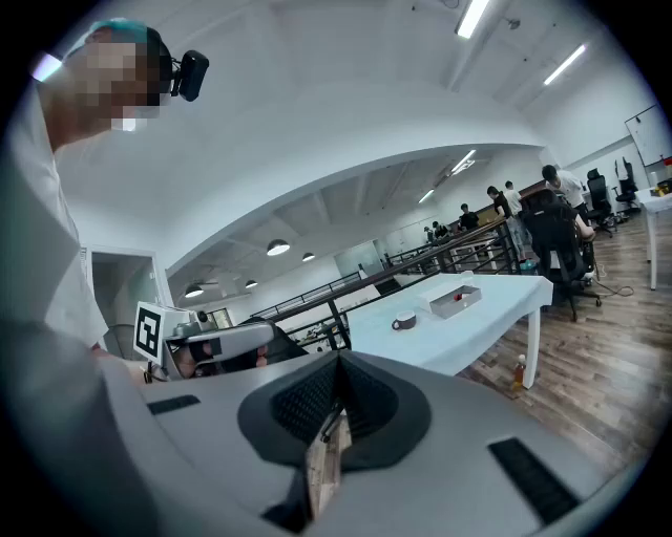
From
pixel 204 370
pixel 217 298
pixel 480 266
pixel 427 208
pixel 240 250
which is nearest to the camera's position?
pixel 204 370

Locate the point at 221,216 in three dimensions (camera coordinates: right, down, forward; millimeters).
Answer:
(-1389, -642, 1582)

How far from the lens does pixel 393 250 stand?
284.95 inches

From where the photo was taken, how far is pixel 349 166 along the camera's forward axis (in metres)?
1.563

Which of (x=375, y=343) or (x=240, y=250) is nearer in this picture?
(x=375, y=343)

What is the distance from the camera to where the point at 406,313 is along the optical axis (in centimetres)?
76.3

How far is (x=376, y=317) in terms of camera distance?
1.085m

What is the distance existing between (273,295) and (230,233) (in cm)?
567.5

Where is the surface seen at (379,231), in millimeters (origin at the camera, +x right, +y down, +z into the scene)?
(1974, -1839, 7172)

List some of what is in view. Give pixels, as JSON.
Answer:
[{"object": "box", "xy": [457, 299]}]

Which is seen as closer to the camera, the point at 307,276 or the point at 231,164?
the point at 231,164

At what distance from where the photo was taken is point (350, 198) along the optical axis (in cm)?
544.3

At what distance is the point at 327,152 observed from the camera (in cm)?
156.6

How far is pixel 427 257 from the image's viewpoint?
5.150 ft

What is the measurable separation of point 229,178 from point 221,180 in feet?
0.438

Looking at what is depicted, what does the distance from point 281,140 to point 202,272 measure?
5193mm

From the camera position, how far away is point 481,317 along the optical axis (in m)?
0.503

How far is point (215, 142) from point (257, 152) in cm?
83.3
